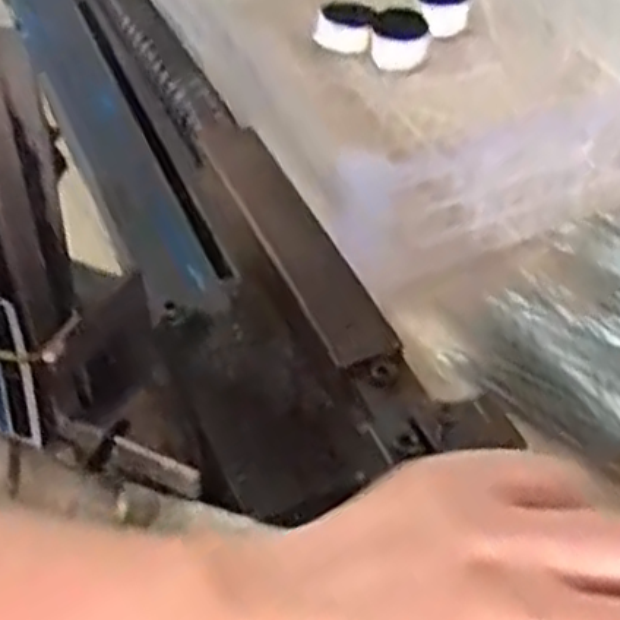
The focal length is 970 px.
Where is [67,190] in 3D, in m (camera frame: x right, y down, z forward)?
(-0.151, -0.074, 0.607)

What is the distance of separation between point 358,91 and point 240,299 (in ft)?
0.931

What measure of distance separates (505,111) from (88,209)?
33.0 centimetres

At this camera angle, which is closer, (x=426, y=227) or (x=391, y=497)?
(x=391, y=497)

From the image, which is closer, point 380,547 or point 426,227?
point 380,547

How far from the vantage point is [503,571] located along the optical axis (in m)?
0.216

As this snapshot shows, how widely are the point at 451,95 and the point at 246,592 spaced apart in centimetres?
58.4

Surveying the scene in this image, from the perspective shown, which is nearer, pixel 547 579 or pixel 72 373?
pixel 547 579

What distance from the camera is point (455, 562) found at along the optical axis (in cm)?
21.9

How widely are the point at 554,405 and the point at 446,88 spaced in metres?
0.314

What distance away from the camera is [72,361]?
45.5 cm

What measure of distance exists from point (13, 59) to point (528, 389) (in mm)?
352

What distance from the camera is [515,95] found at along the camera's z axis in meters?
0.745

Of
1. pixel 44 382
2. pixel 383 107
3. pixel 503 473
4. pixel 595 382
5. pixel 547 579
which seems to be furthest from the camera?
pixel 383 107

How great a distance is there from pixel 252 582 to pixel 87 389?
9.27 inches

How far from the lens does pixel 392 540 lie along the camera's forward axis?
9.20 inches

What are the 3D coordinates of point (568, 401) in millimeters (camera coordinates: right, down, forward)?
(151, 53, 564)

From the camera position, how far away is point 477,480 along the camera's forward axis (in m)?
0.238

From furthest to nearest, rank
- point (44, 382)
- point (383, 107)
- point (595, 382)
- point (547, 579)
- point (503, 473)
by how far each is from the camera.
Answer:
point (383, 107)
point (595, 382)
point (44, 382)
point (503, 473)
point (547, 579)

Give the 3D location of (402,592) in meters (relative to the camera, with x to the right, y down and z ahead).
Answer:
(0.021, 0.065, 0.224)

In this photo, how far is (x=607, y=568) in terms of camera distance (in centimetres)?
22.3

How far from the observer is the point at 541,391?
56.9cm

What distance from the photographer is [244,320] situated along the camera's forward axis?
53.8 centimetres
